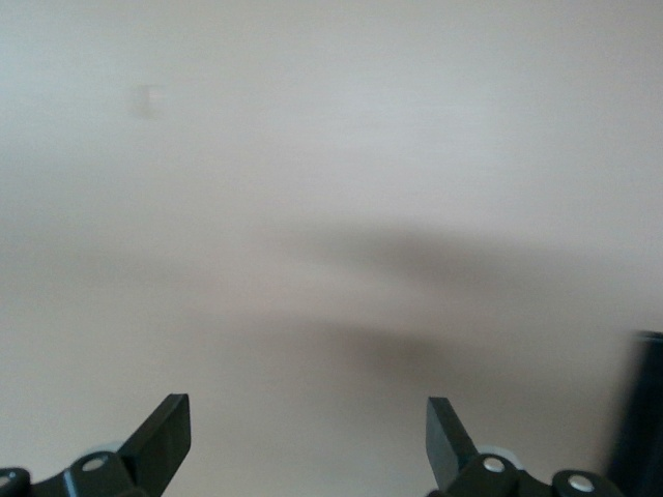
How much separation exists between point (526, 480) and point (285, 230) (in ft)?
0.88

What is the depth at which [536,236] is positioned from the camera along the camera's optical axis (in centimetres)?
30.0

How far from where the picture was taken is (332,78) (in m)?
0.31

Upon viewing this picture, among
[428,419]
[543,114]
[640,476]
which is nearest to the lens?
[428,419]

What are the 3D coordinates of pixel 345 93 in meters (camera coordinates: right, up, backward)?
(0.008, 0.123, -0.310)

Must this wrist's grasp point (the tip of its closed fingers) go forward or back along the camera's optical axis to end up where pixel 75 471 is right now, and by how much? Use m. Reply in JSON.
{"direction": "back", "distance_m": 0.062}

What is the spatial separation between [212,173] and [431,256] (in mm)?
198

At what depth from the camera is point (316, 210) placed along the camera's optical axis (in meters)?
0.33

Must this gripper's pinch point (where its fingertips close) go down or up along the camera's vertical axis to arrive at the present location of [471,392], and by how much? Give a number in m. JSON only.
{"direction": "down", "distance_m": 0.055}

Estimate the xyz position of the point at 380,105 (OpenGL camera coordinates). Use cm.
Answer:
(3.5, 11.3, -30.6)

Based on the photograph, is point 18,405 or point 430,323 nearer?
point 430,323

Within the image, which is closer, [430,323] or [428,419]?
[428,419]

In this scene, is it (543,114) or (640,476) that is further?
(640,476)

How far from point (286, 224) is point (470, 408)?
220mm

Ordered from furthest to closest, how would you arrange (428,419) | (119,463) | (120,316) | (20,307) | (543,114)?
(20,307), (120,316), (543,114), (428,419), (119,463)

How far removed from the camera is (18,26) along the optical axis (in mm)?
361

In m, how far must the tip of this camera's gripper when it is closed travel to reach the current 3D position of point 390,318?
0.18

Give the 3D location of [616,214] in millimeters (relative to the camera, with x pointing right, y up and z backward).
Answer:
(202, 27, -285)

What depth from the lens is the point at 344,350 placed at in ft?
1.16

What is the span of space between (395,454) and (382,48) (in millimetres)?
341

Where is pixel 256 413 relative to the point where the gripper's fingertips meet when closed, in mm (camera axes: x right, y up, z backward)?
(-65, -93, -221)

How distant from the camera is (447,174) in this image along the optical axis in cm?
30.5

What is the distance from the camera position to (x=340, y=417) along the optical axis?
0.37 m

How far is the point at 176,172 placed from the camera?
1.164ft

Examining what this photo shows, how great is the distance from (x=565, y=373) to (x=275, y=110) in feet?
1.02

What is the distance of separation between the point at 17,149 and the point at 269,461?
39.3 centimetres

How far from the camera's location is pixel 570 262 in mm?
298
